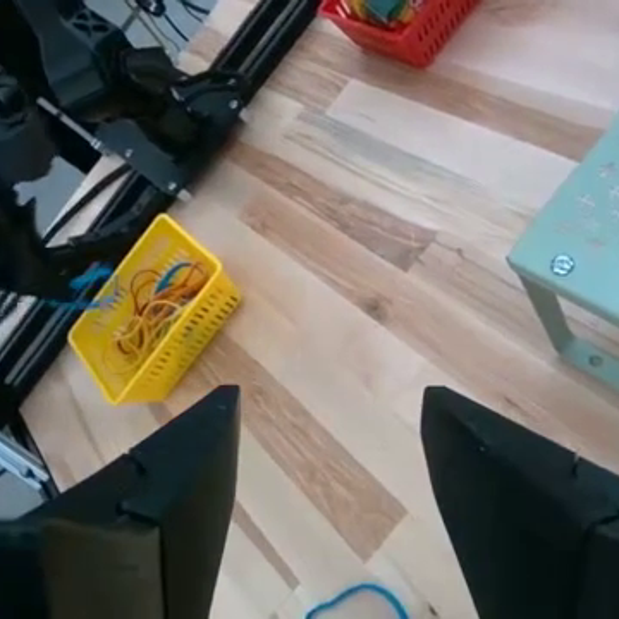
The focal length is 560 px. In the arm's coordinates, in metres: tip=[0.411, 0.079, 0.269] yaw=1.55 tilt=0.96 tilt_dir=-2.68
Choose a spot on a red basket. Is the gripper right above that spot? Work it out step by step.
Red basket: at (413, 43)
Where the gripper would land: (561, 525)
Offset right in the image ≈ -0.034 m
Offset up in the image ≈ 0.376 m
Image right, in the arm's axes = (cos(yaw), sin(yaw)) = (cos(1.55), sin(1.55)) = (0.021, 1.000)
Image up, in the arm's axes = (-sin(yaw), cos(yaw)) = (-1.000, 0.021)
Move = offset right × image right + offset up × image up = -0.034 × (0.021, 1.000) + 0.376 × (-1.000, 0.021) = (-0.377, -0.026) m
Goal = tip + move = (0.411, 0.079) + (-0.377, -0.026) = (0.034, 0.053) m
Length of the move = √((-0.377)² + (-0.026)²) = 0.378 m
Lined up (within 0.02 m)? 0.378 ≥ 0.02, so no
